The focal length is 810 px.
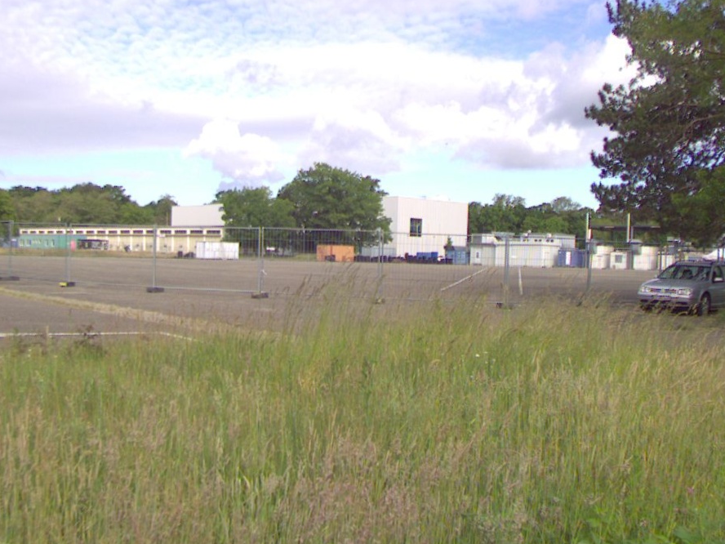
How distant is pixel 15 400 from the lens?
16.5 feet

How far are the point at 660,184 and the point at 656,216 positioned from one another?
5.51 meters

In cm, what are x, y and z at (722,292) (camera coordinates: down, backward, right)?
(55, -2322, 988)

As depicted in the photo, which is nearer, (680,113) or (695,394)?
(695,394)

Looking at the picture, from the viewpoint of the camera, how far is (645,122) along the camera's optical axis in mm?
26452

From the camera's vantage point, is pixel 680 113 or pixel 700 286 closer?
pixel 700 286

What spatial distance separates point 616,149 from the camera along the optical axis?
27.6 metres

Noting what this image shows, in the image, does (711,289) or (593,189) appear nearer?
(711,289)

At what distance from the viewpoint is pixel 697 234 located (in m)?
27.4

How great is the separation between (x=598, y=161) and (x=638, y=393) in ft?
84.8

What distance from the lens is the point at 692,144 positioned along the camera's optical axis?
30664mm

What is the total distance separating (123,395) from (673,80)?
21.4 metres

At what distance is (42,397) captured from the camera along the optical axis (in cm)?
494

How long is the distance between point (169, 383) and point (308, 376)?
105 cm

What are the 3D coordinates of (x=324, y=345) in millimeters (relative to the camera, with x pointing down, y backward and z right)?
(580, -6584, -314)

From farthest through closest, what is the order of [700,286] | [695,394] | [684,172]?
[684,172] > [700,286] > [695,394]

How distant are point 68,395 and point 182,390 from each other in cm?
94

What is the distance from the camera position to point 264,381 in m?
5.68

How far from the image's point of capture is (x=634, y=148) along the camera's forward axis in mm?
26845

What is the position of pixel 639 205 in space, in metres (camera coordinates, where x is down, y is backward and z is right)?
(-2.06, -26.78, 8.83)

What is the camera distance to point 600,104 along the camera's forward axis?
2832cm

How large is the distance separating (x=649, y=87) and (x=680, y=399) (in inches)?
787

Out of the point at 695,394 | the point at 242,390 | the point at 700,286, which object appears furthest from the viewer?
the point at 700,286
